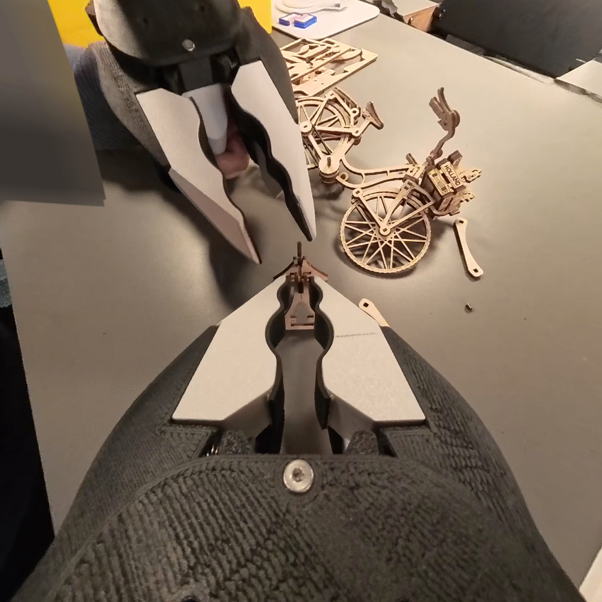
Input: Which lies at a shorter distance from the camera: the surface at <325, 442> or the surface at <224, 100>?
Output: The surface at <325, 442>.
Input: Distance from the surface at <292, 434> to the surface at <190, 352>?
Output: Just about 8.4 cm.
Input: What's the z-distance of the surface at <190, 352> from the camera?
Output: 8.4 cm.
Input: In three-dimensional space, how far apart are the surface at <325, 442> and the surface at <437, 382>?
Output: I get 8.6 cm.
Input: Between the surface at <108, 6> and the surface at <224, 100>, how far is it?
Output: About 6.2 cm.
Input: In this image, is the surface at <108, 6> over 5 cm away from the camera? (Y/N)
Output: Y
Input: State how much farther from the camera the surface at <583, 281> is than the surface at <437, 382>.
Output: About 10.4 cm further away.
